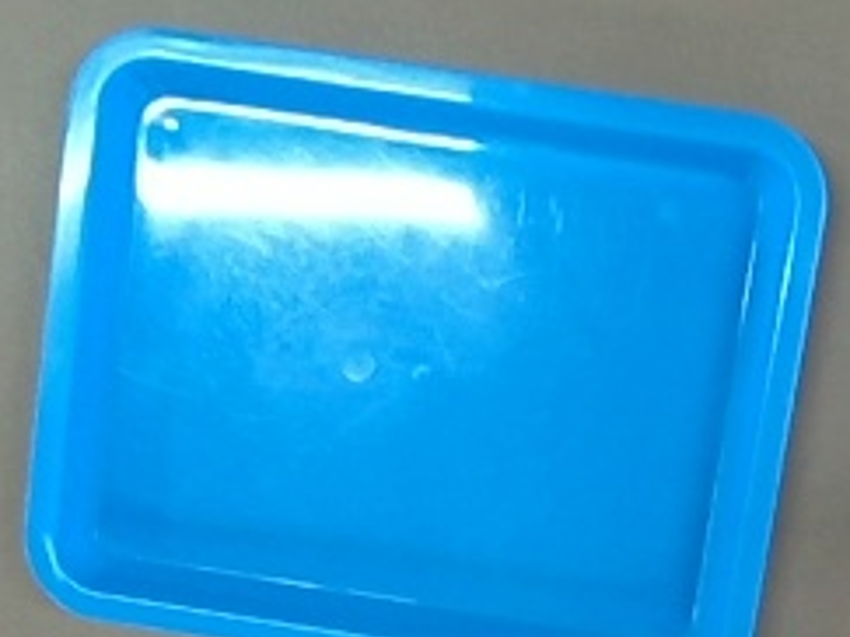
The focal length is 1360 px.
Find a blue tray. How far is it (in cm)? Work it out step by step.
Pixel: (425, 372)
Endpoints: (49, 310), (789, 424)
Apparent span = sqrt((789 - 49)**2 + (424 - 310)**2) = 749 px
Physical span ~ 33.2 cm
Depth = focal length * physical span / apparent span = 1360 * 33.2 / 749 = 60.3 cm
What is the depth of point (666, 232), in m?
0.61
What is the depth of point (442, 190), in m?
0.61
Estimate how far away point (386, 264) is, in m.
0.62
